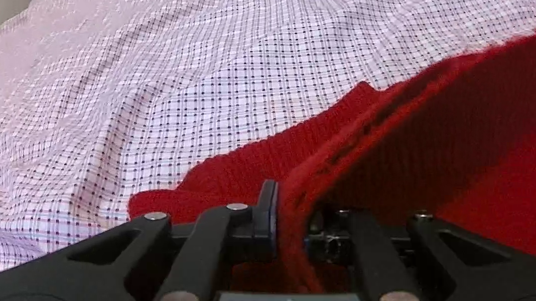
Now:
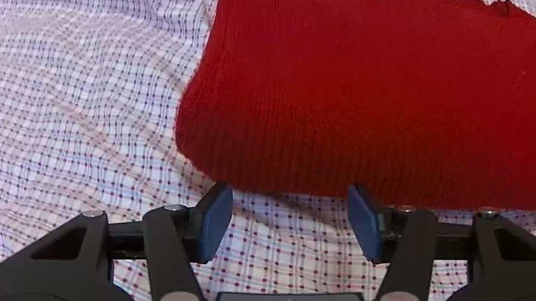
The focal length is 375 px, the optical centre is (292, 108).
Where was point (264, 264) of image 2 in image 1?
out of view
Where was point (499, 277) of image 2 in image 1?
on the gripper
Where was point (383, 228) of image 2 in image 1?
on the gripper
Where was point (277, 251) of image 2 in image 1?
out of view
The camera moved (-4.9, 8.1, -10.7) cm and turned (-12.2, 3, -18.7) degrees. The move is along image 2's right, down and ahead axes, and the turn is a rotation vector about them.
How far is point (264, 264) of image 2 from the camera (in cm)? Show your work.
Same point in image 1: out of view, so can't triangulate
Depth ~ 17.2 cm
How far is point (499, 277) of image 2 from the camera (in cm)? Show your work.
Same point in image 1: it moves with the camera, so can't triangulate
Depth ~ 6.2 cm
